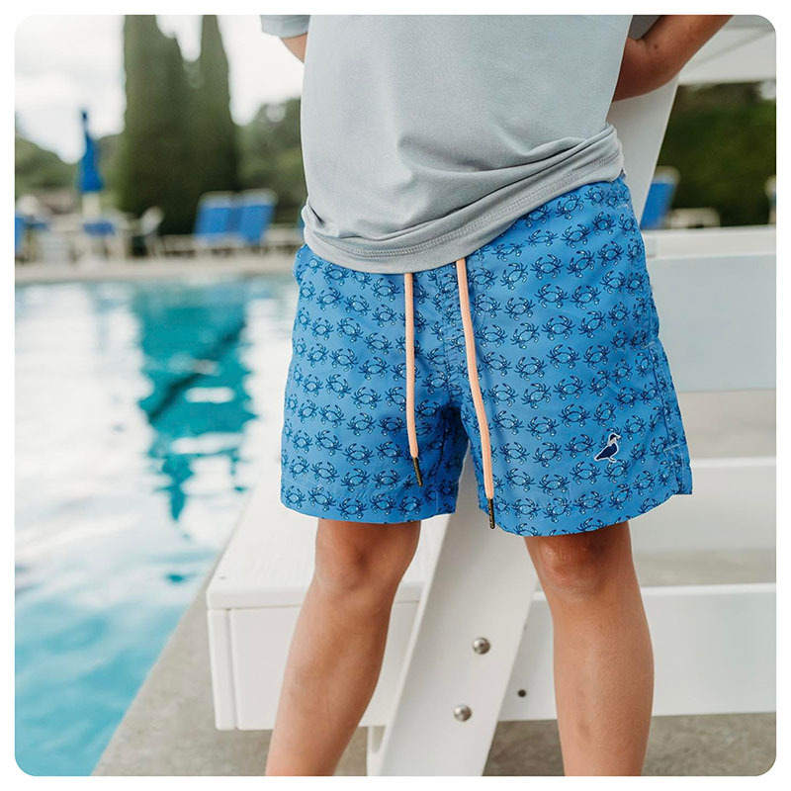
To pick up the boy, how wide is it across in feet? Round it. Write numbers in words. One foot.
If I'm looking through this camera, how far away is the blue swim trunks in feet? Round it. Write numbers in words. Four feet.
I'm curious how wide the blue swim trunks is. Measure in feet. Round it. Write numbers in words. One foot.
